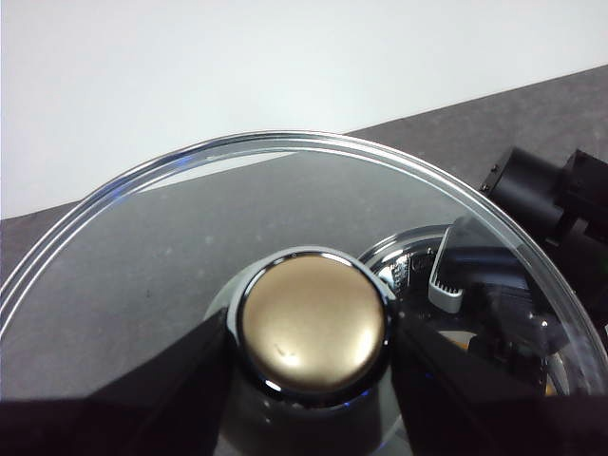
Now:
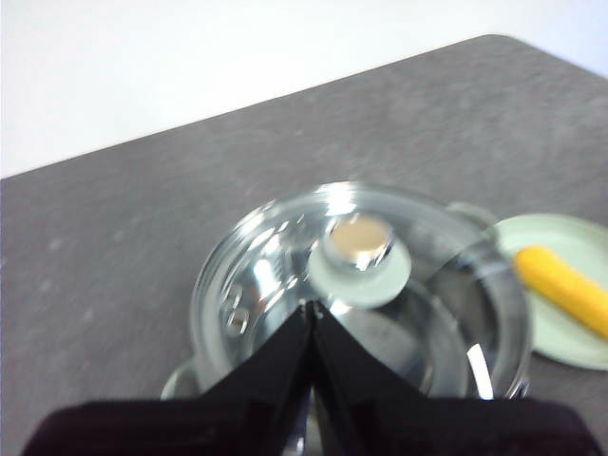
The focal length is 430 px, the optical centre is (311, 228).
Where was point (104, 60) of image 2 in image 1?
[256, 87]
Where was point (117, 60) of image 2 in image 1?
[267, 87]
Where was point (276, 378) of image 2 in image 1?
on the gripper
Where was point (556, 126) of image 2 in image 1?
out of view
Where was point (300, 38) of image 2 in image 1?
[429, 65]
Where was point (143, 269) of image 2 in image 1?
hidden
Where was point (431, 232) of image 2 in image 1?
hidden
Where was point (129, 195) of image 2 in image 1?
[267, 204]
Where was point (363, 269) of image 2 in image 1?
hidden
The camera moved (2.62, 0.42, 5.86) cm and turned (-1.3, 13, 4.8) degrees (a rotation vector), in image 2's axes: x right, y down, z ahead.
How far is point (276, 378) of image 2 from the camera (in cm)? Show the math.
Match in image 1: it moves with the camera, so can't triangulate
Depth ~ 8.6 cm
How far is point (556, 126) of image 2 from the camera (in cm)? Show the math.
Match in image 1: out of view, so can't triangulate
Depth ~ 71.1 cm
